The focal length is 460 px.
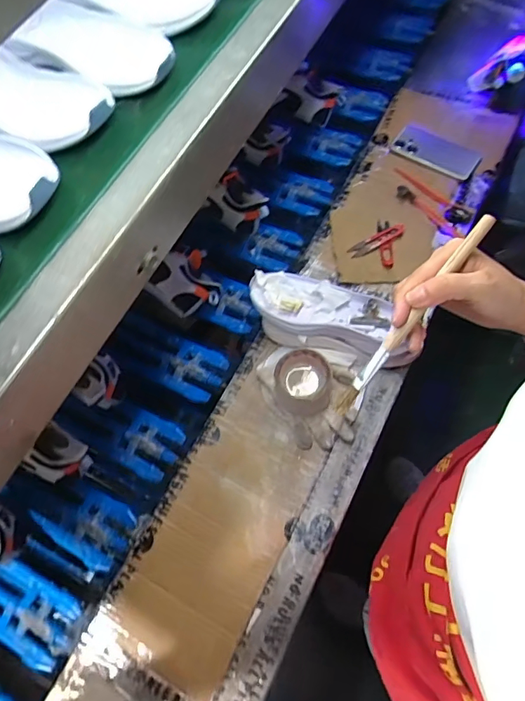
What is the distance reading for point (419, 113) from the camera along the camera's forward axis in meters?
0.90

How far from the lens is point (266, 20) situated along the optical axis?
0.50 meters

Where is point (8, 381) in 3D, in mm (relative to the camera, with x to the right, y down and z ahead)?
(-187, 22, 342)

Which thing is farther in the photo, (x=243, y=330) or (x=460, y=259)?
(x=243, y=330)

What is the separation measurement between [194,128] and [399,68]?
0.80 m

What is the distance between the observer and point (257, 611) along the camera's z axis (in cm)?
59.9

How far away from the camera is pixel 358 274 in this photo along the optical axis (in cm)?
77.2

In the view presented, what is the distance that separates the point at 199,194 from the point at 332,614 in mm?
1084

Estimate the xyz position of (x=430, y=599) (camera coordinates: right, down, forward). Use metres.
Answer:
(0.149, 0.221, 0.413)

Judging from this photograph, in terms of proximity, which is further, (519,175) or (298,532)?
(519,175)

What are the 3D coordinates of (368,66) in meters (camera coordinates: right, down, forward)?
(0.232, -0.624, 1.022)

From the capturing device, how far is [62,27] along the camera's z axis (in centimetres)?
52.0

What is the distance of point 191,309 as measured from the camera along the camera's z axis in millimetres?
787

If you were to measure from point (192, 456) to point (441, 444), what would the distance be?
0.84 metres

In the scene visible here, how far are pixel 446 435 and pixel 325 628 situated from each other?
58.4 cm

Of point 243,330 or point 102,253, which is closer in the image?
point 102,253

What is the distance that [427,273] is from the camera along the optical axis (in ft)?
1.22

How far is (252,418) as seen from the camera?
69.5cm

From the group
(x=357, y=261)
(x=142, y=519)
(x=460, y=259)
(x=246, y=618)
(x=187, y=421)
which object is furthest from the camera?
(x=187, y=421)

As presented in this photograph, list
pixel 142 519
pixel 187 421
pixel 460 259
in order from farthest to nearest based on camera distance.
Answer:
pixel 187 421 > pixel 142 519 > pixel 460 259

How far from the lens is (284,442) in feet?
2.22

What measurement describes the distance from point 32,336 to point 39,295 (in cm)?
3.6

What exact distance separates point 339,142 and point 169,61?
0.57m
